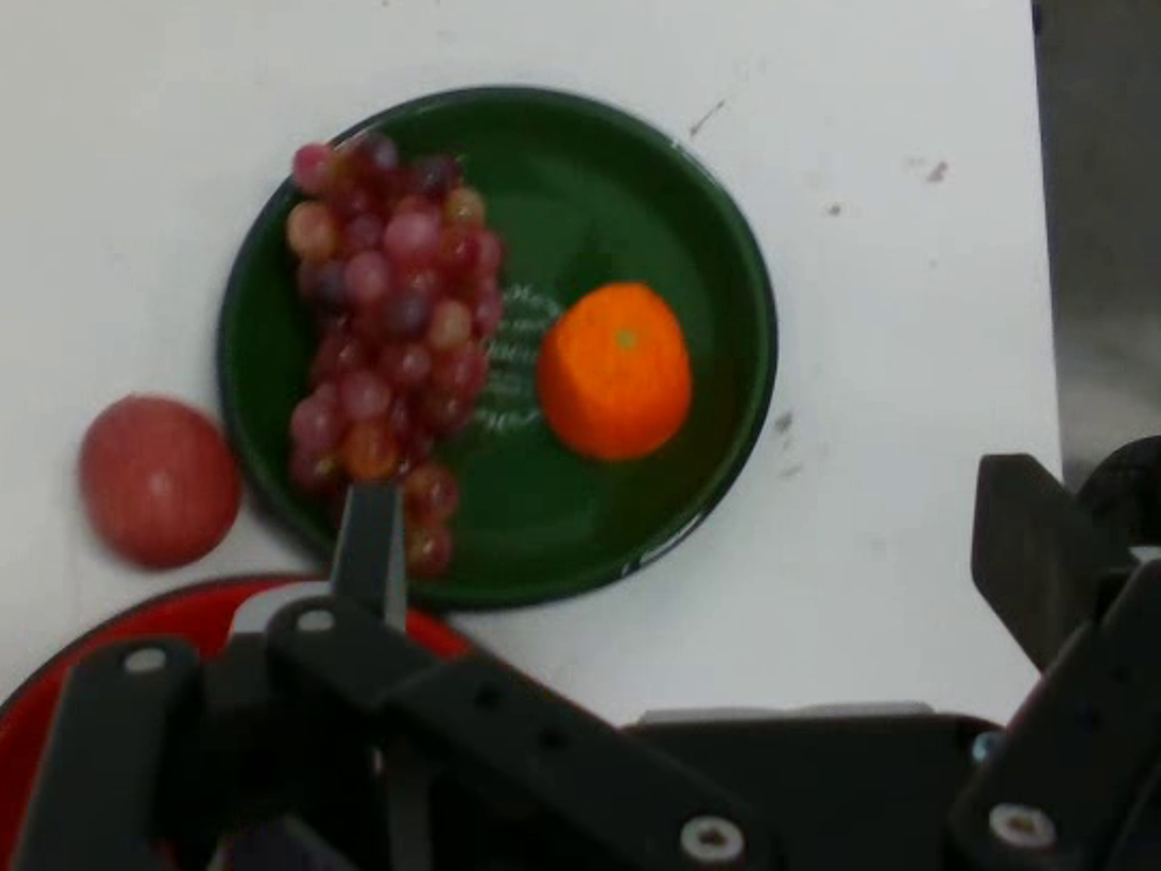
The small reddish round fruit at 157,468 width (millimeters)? about 55 mm
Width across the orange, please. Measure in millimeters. about 58 mm
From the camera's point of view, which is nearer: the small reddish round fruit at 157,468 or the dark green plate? the small reddish round fruit
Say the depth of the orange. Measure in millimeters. about 476 mm
